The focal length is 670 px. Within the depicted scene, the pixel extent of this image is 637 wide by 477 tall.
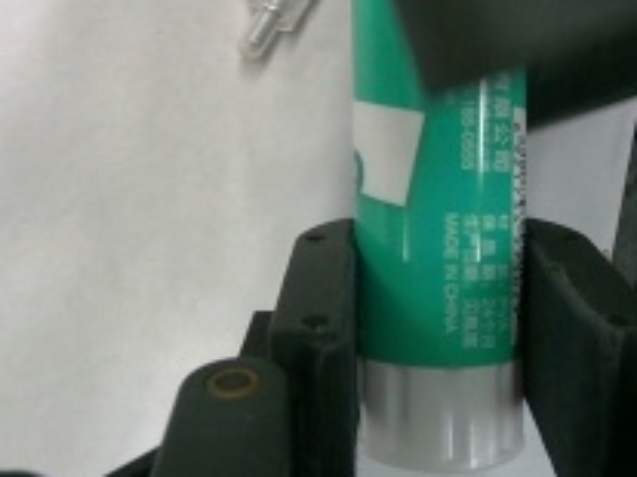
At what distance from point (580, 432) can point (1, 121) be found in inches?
5.00

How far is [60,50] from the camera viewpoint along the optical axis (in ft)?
0.484

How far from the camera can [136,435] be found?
144 millimetres

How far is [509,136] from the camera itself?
78 mm

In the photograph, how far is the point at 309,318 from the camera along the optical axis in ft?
0.233

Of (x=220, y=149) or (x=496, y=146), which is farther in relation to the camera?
(x=220, y=149)

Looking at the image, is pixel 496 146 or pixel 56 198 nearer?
pixel 496 146

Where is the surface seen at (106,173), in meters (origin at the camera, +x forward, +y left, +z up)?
(0.147, 0.045, 0.014)

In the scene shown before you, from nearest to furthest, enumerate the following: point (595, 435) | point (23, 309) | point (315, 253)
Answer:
1. point (595, 435)
2. point (315, 253)
3. point (23, 309)

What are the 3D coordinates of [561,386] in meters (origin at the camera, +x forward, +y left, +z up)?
(0.073, -0.027, -0.017)

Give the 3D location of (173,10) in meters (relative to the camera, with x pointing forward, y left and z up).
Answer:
(0.154, 0.032, 0.052)

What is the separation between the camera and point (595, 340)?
0.212ft

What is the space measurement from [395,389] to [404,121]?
0.032 m

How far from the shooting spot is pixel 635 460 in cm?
6.5

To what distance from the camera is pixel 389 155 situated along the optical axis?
8.0 cm

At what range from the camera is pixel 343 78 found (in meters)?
0.162

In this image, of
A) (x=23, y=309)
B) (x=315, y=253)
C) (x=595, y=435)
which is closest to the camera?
(x=595, y=435)

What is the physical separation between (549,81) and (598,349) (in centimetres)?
6.3

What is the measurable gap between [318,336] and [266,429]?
1.1 centimetres

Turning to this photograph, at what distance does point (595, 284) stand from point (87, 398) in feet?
0.356

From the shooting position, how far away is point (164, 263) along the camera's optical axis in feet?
0.487

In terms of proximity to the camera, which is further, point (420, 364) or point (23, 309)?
point (23, 309)
